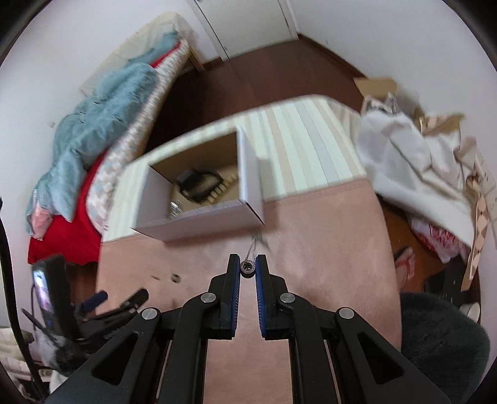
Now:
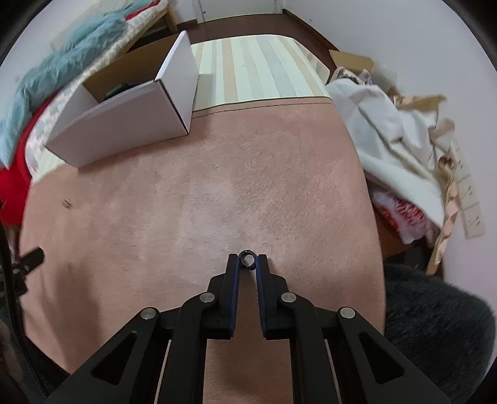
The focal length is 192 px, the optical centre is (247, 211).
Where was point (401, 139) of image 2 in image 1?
[430, 166]
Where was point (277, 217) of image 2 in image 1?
[330, 284]
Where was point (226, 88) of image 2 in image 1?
[284, 178]
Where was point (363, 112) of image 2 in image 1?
[395, 144]
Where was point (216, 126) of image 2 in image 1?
[284, 217]
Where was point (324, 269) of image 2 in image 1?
[359, 313]
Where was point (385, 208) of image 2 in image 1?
[422, 234]
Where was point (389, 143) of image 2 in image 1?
[420, 173]
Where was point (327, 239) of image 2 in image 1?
[362, 295]
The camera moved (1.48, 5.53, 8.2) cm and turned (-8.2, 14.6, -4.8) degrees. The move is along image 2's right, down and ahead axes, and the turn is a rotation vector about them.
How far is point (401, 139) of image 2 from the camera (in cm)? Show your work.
In image 1: (430, 166)
Lens distortion: too large to triangulate
Depth by eye ~ 39.2 cm
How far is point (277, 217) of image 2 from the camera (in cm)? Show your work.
In image 1: (330, 284)
Lens distortion: too large to triangulate
Depth by eye ~ 14.0 cm
